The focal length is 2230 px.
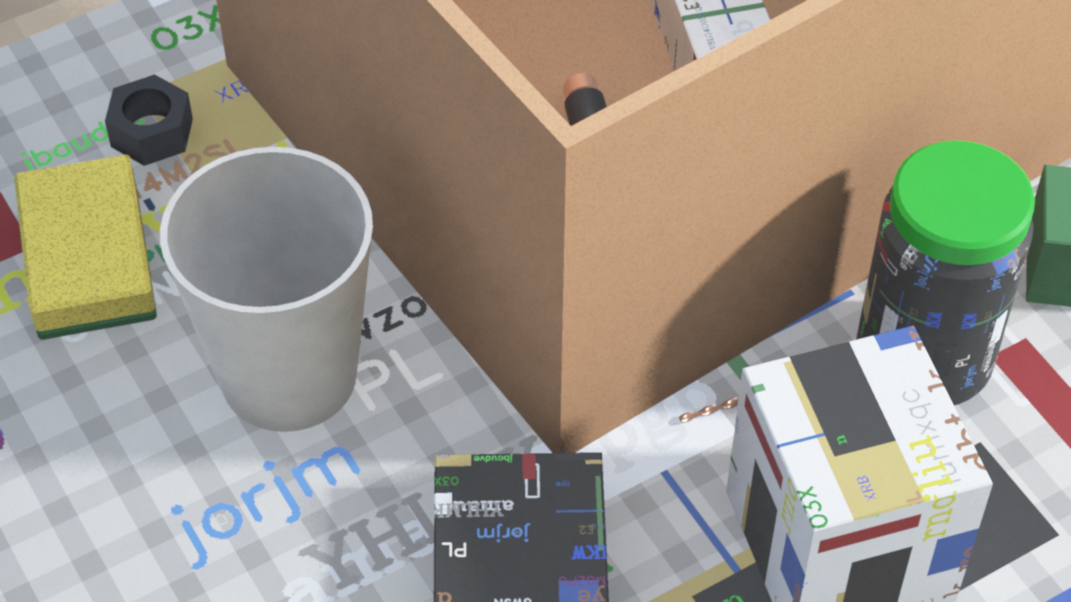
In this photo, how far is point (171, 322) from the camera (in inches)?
42.01

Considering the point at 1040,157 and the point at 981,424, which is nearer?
the point at 981,424

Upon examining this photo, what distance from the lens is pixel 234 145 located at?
113.4 centimetres

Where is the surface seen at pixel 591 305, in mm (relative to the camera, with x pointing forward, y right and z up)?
(938, 24, -2)

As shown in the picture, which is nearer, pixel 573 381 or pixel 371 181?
pixel 573 381

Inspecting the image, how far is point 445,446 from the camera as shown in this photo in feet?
3.363

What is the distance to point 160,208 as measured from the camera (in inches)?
43.65

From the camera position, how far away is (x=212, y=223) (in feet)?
3.276

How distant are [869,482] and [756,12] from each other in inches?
12.38

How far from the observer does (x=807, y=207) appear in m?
0.995

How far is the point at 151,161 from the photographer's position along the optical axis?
112.5 centimetres

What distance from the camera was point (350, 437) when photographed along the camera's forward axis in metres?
1.028

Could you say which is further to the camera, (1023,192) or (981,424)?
(981,424)

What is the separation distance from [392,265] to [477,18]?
0.168 m

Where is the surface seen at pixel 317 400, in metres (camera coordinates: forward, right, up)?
(1.012, -0.099, -0.045)

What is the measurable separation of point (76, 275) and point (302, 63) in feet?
0.480

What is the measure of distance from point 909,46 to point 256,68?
1.142 ft
